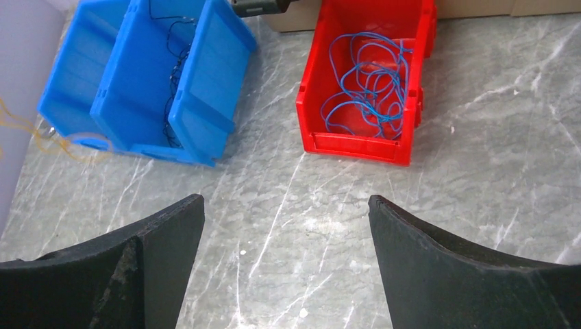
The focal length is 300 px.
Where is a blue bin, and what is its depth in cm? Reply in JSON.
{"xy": [131, 105], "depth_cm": 43.6}
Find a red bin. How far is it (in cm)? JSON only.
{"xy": [402, 20], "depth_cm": 34.2}
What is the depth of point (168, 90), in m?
0.489
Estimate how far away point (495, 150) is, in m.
0.304
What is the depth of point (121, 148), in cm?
44.0
